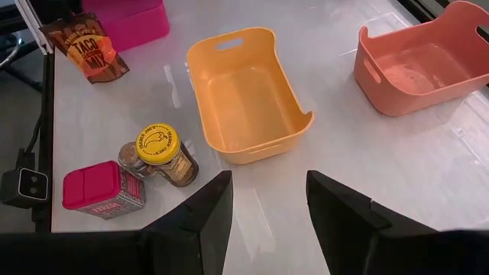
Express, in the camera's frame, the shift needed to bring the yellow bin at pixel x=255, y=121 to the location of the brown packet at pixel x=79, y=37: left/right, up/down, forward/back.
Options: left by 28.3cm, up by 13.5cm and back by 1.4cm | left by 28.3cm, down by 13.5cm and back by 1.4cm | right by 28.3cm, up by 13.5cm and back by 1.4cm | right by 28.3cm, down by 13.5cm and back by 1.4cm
left by 28.3cm, up by 13.5cm and back by 1.4cm

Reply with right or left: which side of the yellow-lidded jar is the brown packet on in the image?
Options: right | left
left

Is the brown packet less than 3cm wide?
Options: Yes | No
No

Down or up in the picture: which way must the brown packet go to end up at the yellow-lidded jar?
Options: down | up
down

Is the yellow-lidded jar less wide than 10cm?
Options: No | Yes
Yes

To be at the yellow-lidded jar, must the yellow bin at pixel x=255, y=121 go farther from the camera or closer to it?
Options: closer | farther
closer

